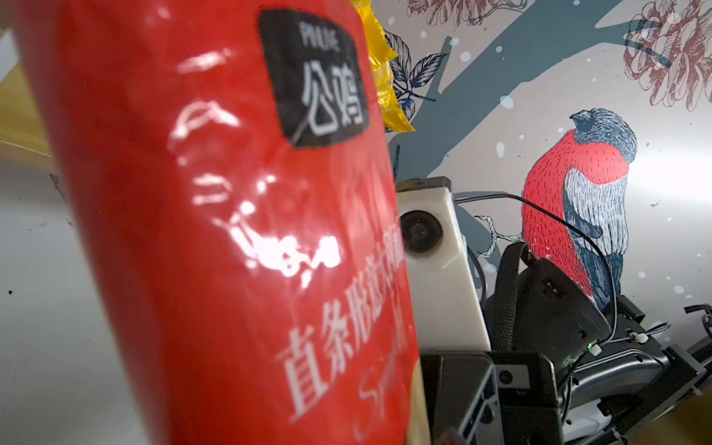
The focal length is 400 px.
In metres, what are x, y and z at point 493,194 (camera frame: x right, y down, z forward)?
(0.240, -0.048, 0.745)

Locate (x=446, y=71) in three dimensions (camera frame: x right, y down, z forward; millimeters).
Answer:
(157, -252, 734)

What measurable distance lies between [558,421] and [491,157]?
0.61 metres

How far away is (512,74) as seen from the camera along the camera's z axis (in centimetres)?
72.2

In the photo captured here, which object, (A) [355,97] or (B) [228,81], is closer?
(B) [228,81]

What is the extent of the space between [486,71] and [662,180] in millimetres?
332

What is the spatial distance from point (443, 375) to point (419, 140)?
2.032 ft

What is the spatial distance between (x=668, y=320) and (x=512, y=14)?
0.55m

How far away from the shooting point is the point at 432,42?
0.73 meters

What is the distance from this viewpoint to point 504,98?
2.384 ft

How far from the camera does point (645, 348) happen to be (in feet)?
1.32

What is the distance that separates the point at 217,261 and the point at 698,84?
2.882ft

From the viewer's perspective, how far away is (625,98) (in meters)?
0.71

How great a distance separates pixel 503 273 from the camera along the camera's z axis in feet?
0.90

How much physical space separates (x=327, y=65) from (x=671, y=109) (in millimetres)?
825

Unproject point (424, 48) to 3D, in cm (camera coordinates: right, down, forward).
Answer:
(11.9, -29.3, 73.6)

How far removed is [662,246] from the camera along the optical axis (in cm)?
72.6

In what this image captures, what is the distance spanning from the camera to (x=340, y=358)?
0.211ft

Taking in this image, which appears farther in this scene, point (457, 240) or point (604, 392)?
point (604, 392)

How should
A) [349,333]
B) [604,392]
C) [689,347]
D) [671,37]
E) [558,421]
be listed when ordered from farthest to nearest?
[689,347]
[671,37]
[604,392]
[558,421]
[349,333]

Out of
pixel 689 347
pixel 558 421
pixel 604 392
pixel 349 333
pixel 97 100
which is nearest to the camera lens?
pixel 97 100

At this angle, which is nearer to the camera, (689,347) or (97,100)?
(97,100)

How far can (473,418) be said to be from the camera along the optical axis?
155mm
